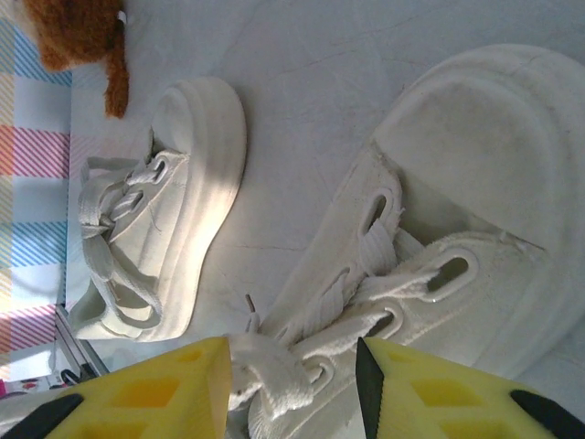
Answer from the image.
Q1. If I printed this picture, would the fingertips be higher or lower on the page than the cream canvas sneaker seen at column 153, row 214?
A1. lower

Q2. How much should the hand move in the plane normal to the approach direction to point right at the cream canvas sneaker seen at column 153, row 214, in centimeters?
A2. left 10.3 cm, down 4.2 cm

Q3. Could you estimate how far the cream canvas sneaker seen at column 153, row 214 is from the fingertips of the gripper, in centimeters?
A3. roughly 20.7 cm

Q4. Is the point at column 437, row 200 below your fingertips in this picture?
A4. no

